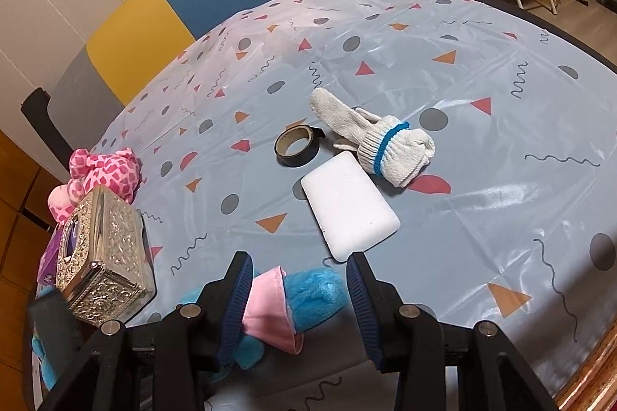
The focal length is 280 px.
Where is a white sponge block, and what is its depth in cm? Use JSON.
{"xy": [353, 215], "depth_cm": 21.3}
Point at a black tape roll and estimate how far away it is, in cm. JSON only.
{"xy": [298, 132], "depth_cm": 32.0}
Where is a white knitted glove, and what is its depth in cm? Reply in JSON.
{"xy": [390, 150], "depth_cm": 21.2}
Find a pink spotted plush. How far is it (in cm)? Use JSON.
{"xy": [117, 170], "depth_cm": 39.6}
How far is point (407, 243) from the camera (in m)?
0.199
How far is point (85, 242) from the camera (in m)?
0.243
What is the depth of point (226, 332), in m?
0.074
